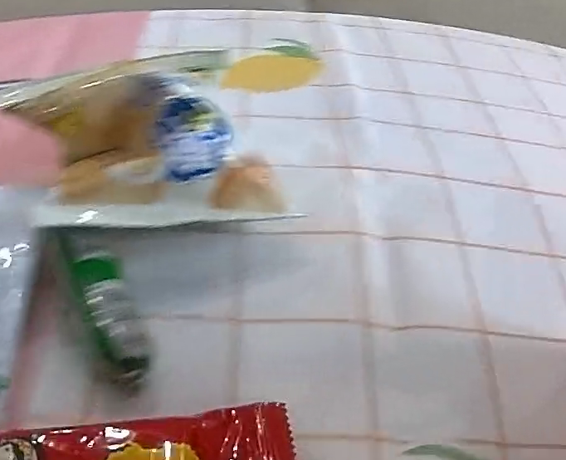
Checking: how far is pixel (488, 165) from my camera right now?

12.7 inches

I'd like to know which is nearer the camera: pixel (464, 327) or pixel (419, 86).

pixel (464, 327)

How much farther away does pixel (56, 61) sit than pixel (424, 225)?

4.2 inches

Which of pixel (381, 100) or pixel (484, 439) is the shorter distance from the camera?

pixel (484, 439)

